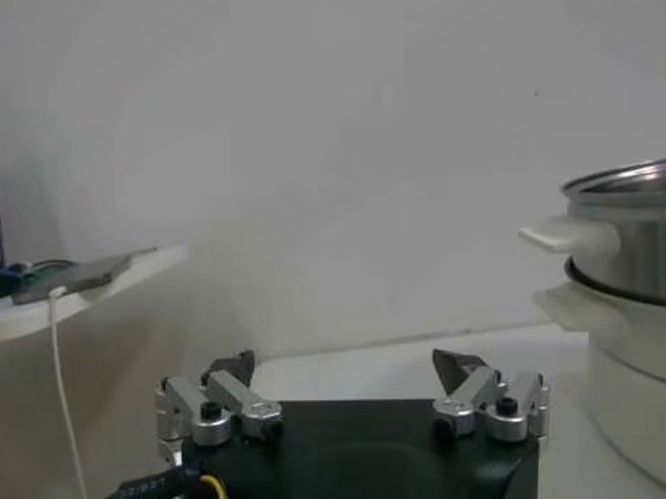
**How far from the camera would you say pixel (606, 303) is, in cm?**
32.2 centimetres

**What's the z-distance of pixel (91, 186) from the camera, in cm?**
72.9 centimetres

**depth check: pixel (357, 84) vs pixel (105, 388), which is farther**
Pixel (105, 388)

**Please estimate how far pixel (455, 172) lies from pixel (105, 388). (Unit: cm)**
70.3 centimetres

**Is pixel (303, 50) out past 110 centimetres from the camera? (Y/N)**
N

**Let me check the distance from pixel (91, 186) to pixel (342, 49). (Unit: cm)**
46.2 centimetres

